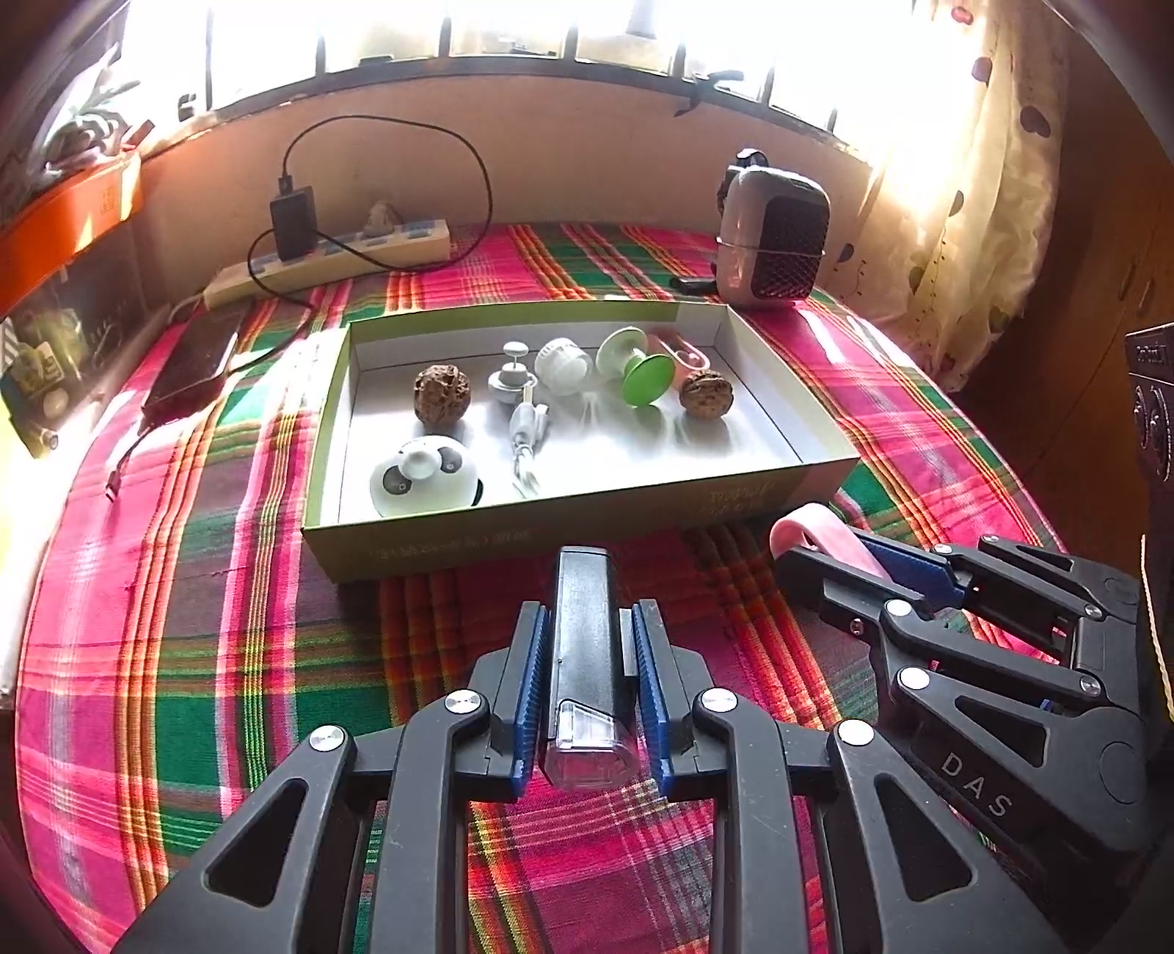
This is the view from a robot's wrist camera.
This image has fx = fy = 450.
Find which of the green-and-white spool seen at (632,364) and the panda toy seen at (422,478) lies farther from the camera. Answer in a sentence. When the green-and-white spool seen at (632,364) and the panda toy seen at (422,478) are compared by camera distance, the farther is the green-and-white spool.
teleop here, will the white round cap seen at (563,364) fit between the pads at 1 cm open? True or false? false
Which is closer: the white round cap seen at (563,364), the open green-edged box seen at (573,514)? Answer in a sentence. Checking the white round cap seen at (563,364) against the open green-edged box seen at (573,514), the one with less depth is the open green-edged box.
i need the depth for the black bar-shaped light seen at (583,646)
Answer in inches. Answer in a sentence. The distance between the lens and the black bar-shaped light seen at (583,646) is 4.0 in.
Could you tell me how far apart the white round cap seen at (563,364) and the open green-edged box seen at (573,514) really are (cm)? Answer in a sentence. The white round cap seen at (563,364) and the open green-edged box seen at (573,514) are 10.0 cm apart.
